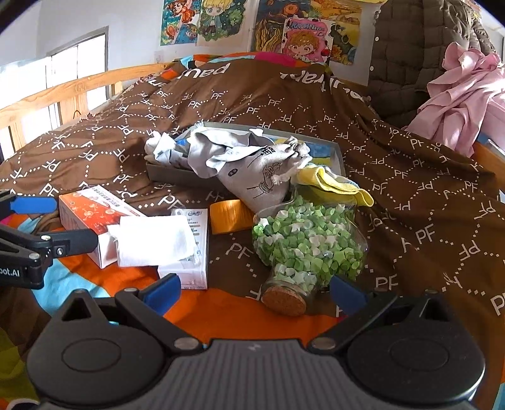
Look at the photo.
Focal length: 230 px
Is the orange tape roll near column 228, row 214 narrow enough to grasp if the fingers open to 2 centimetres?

no

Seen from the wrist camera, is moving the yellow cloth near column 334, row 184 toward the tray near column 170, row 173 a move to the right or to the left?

left

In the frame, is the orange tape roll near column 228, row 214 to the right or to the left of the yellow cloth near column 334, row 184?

left

